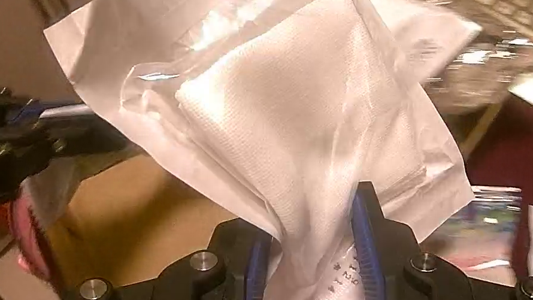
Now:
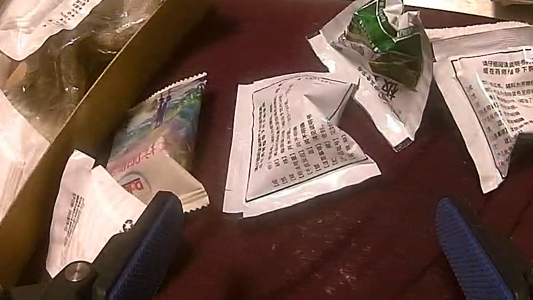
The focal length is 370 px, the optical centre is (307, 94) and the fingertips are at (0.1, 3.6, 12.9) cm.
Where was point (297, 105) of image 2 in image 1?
out of view
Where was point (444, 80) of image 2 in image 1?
out of view
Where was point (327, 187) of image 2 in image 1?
out of view
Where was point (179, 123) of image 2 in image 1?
[511, 238]
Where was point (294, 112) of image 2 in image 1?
out of view
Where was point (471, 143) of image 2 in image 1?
out of view
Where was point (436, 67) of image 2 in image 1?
out of view
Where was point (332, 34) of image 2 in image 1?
out of view
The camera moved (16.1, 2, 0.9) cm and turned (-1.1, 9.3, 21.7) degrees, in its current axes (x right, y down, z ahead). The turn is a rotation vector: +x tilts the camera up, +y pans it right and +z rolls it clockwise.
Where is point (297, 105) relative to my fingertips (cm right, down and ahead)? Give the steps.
Match in image 1: out of view, so can't triangulate
Estimated depth ≈ 16.0 cm
Right of the camera = (x - centre x) × depth / focal length = (297 - 307) × 16.0 / 370 = -0.4 cm
Down from the camera = (y - centre y) × depth / focal length = (105 - 94) × 16.0 / 370 = 0.5 cm
Offset = (right, down, depth) - fingertips = (-0.4, 0.5, 16.0) - (0.1, 3.6, 12.9) = (-0.5, -3.1, 3.1) cm
Would the fingertips close on that exact spot? no
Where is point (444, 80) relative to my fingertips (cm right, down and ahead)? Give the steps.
Match in image 1: out of view, so can't triangulate
Estimated depth ≈ 15.1 cm
Right of the camera ≈ 5.9 cm
Down from the camera ≈ -0.6 cm
Offset = (right, down, depth) - fingertips = (5.9, -0.6, 15.1) - (0.1, 3.6, 12.9) = (5.8, -4.2, 2.2) cm
Would the fingertips close on that exact spot? no
